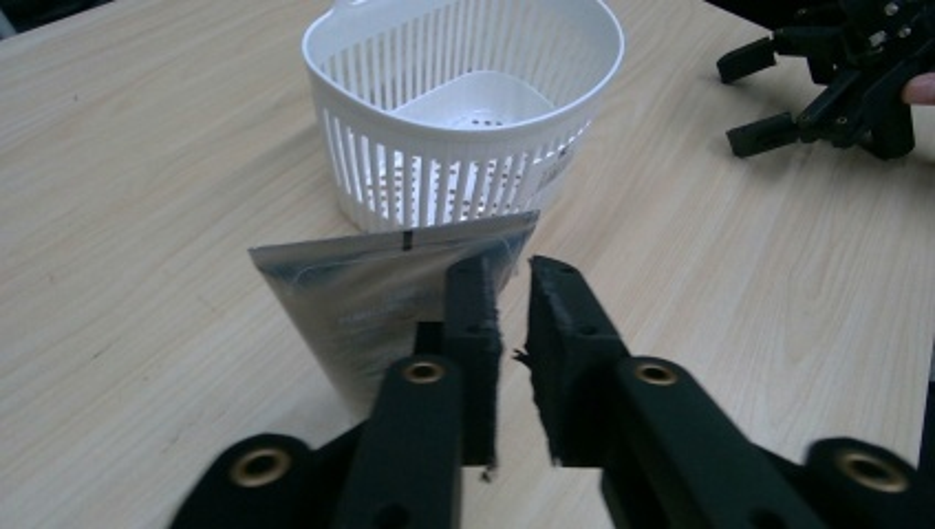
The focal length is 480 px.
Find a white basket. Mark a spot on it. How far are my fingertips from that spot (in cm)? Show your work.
Where the fingertips would meet: pixel (508, 296), depth ≈ 11.4 cm
White basket: pixel (459, 82), depth ≈ 31.7 cm
Ahead = object depth − fingertip depth = 31.7 − 11.4 = 20.3 cm
Right of the fingertips ≈ -1.5 cm
Down from the fingertips ≈ -12.9 cm
Straight-line distance = √(ahead² + right² + down²) = √(20.3² + (-1.5)² + (-12.9)²) = 24.1 cm
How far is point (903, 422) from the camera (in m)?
0.251
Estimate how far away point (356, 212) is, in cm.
25.7
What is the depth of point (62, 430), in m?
0.200
